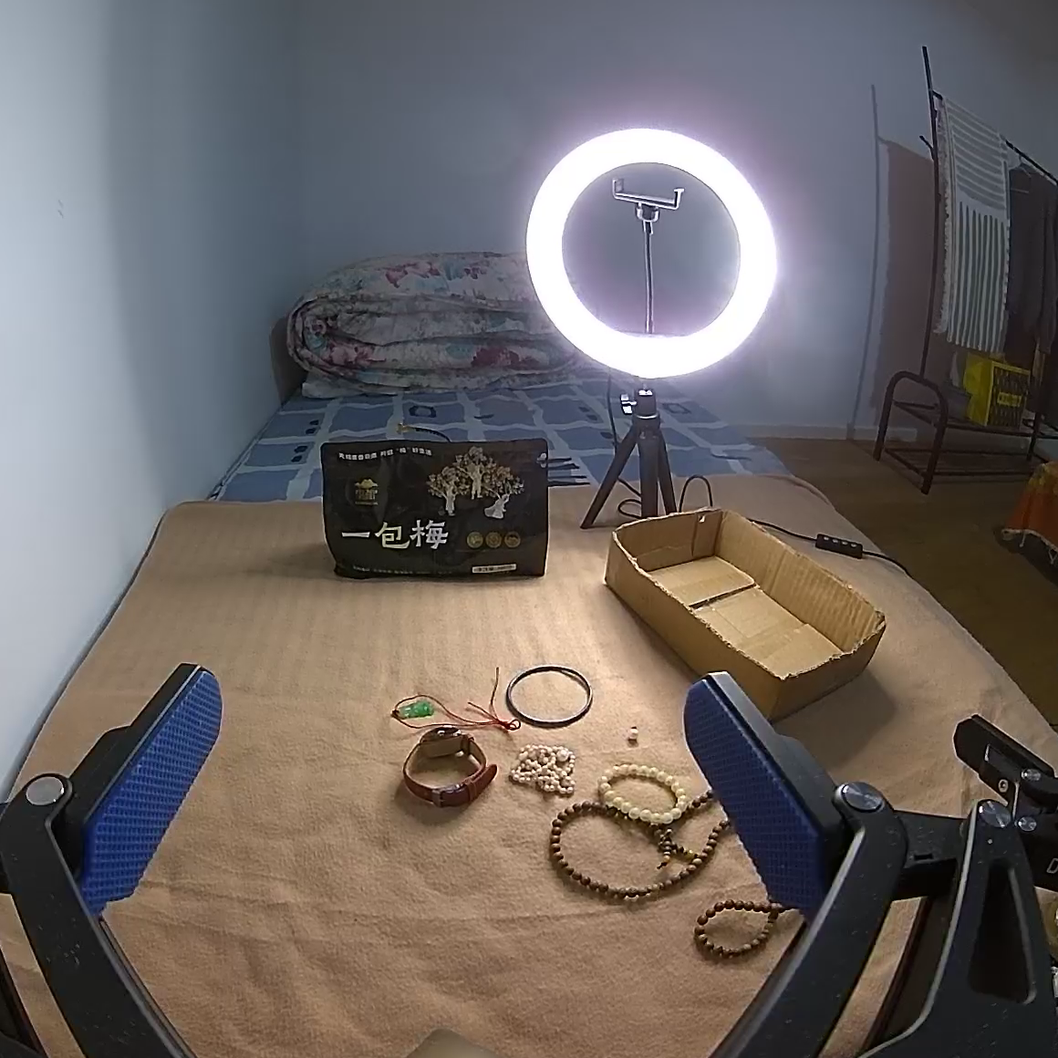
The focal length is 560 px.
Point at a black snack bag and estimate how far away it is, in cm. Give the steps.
Pixel: (437, 509)
Endpoints: (324, 508), (548, 508)
Apparent size = 548 - 324 = 224 px
True size ≈ 23.1 cm
Depth = focal length * true size / apparent size = 560 * 23.1 / 224 = 57.8 cm
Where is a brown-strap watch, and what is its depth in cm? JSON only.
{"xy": [448, 766], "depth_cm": 37.5}
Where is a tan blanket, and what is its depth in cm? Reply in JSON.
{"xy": [300, 632], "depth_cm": 51.4}
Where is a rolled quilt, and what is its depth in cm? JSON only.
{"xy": [428, 322], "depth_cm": 123.5}
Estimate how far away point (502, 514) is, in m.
0.572
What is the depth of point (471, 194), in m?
1.498
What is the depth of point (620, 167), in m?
0.449
